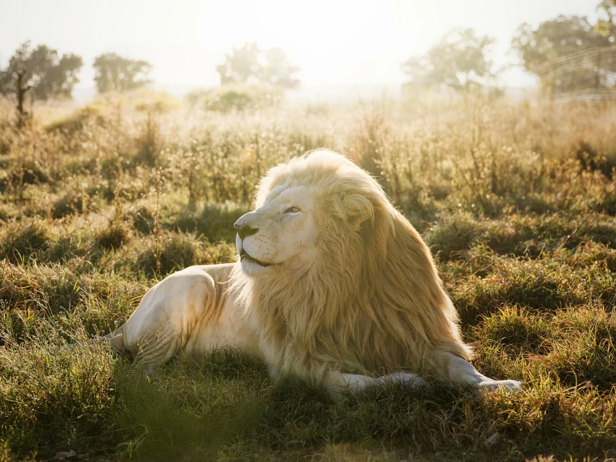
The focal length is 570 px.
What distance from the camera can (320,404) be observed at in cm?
313

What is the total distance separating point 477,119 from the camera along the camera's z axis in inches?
334

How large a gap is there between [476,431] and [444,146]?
6592 millimetres

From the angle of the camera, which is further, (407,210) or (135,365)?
(407,210)

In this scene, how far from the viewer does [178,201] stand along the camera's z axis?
25.8ft

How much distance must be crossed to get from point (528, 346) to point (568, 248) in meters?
2.27

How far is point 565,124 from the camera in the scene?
11.0m

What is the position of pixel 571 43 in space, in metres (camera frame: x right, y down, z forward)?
(14.94, -10.60, 31.97)

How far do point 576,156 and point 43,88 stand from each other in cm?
3414

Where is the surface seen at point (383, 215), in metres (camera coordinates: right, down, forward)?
(0.44, -0.09, 3.30)

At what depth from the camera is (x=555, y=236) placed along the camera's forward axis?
5966 millimetres

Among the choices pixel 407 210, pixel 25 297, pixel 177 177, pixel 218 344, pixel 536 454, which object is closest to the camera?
pixel 536 454

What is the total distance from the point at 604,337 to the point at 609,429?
1189 millimetres

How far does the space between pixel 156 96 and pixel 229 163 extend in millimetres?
14457

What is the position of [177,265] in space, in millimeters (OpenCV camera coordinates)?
(-1258, 334, 5439)

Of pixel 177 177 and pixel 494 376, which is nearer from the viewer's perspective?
pixel 494 376

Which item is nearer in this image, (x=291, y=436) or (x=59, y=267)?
(x=291, y=436)

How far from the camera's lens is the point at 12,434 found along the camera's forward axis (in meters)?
2.85

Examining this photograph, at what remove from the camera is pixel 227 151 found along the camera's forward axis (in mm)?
9584

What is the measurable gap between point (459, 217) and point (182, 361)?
142 inches

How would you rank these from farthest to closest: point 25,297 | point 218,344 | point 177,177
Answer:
point 177,177 > point 25,297 > point 218,344

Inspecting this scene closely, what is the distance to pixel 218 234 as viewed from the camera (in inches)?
265

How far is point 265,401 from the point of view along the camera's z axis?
10.3 feet
